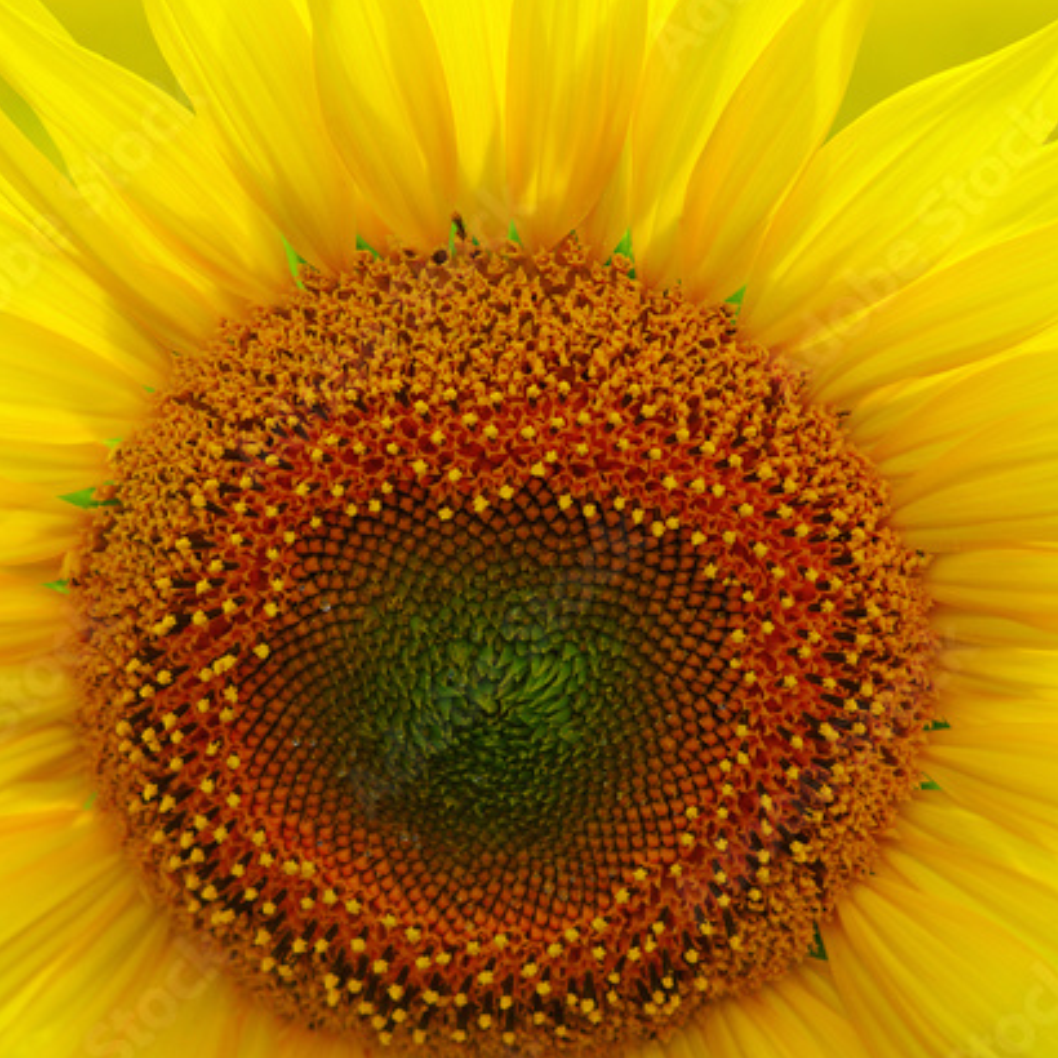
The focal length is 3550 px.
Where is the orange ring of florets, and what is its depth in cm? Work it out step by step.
Pixel: (501, 651)
Edge pixels: (91, 527), (912, 775)
Span in the image = sqrt((912 - 91)**2 + (775 - 527)**2) = 858 px
Real span ~ 12.0 cm
Distance from the camera = focal length * real span / span in the image = 3550 * 12.0 / 858 = 49.7 cm
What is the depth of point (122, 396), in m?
0.490
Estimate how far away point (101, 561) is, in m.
0.497
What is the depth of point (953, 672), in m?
0.492
